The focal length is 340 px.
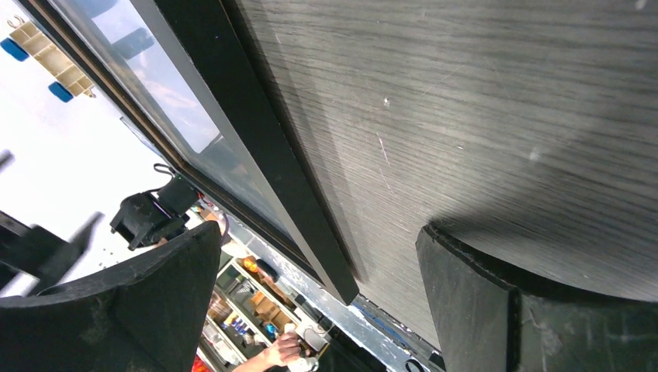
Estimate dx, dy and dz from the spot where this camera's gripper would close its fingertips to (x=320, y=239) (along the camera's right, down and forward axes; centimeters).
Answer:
(0.0, 1.7, 9.4)

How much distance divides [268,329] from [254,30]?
4382 mm

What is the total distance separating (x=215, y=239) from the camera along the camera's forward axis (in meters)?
0.142

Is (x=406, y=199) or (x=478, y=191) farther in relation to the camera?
(x=406, y=199)

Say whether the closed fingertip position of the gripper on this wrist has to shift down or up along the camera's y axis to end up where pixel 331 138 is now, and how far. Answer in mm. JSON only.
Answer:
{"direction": "up", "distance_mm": 41}

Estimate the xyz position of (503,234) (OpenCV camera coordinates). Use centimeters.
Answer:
(6.1, 1.5, 11.4)

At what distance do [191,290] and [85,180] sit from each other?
0.854 m

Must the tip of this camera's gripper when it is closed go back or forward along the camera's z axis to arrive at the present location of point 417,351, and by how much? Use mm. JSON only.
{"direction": "forward", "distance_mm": 228}

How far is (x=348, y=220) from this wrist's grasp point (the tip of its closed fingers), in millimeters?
67

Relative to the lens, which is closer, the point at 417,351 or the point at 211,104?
the point at 211,104

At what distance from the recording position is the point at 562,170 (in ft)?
0.259

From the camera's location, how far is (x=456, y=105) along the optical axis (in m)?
0.087

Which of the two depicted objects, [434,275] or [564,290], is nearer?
[564,290]

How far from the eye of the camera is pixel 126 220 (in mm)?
568

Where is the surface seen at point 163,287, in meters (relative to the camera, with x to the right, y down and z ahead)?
(-0.046, 0.028, 0.096)

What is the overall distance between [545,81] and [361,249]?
0.187 m

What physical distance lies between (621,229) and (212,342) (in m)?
4.506

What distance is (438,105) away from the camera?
91 mm

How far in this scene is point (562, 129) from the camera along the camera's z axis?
72mm

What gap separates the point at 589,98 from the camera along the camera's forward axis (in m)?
0.064

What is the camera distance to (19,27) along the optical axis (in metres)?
0.411

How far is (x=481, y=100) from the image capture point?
0.080m

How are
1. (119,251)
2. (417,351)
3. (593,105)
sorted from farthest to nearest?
1. (119,251)
2. (417,351)
3. (593,105)

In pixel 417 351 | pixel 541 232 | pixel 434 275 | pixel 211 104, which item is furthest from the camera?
pixel 417 351

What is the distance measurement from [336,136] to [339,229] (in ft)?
0.358

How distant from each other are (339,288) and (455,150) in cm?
22.6

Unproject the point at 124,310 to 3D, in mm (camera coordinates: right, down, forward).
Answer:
(-47, 28, 77)
